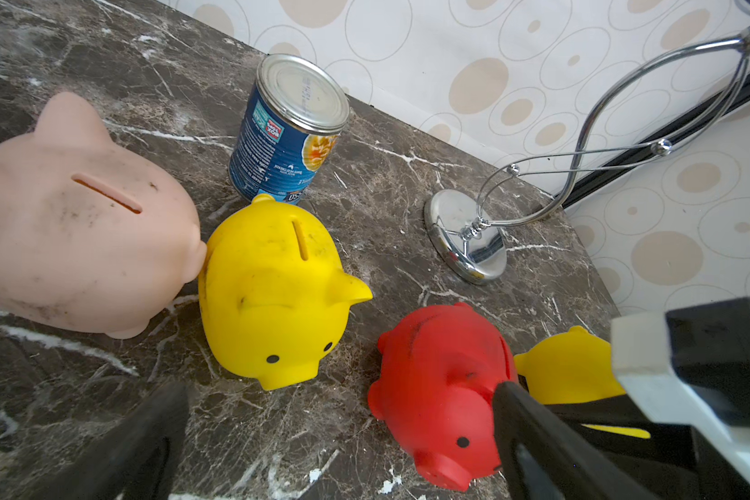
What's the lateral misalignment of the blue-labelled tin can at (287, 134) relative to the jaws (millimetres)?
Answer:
Left by 40 mm.
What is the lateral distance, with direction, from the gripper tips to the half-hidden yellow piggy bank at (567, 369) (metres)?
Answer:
Right by 0.243 m.
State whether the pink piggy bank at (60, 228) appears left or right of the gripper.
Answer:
Left.
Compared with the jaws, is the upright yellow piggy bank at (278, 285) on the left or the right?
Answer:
Left.
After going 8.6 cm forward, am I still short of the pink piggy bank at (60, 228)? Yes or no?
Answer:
No.
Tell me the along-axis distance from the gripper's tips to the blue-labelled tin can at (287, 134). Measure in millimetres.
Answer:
187 mm.
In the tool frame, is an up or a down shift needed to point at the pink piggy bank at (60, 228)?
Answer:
Up.
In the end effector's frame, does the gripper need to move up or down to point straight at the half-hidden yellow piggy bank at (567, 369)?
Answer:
Down.
